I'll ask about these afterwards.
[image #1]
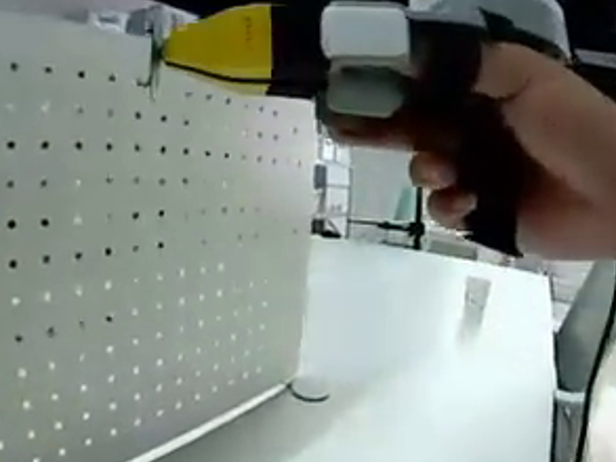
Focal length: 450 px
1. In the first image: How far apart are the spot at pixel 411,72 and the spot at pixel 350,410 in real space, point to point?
44.6 centimeters
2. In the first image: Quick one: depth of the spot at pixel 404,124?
20.3 centimeters
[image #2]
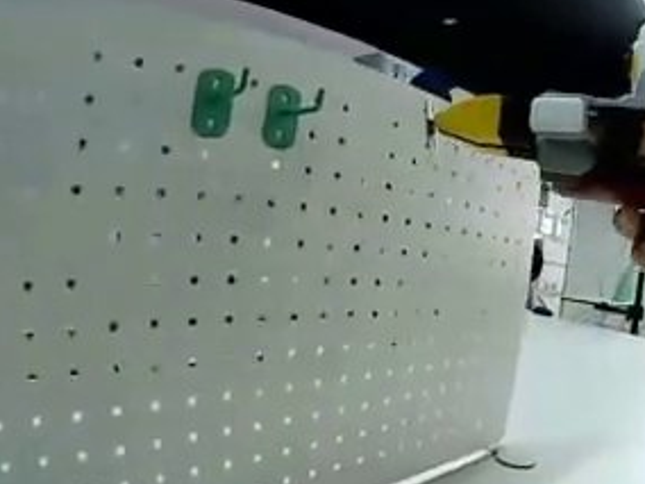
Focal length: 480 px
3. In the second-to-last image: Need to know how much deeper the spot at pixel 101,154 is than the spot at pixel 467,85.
12.4 centimeters
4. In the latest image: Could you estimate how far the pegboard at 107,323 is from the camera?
25.9 centimeters
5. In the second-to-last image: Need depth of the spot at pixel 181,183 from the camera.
35.8 centimeters
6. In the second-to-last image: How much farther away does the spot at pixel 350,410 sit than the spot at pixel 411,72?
35.3 centimeters
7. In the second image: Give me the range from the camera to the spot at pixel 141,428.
27.2 centimeters
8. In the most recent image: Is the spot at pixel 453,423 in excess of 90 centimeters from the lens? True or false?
false
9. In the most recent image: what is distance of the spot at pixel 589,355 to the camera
118.0 centimeters
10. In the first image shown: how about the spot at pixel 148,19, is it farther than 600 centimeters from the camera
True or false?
false
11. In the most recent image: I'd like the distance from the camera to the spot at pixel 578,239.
470.6 centimeters
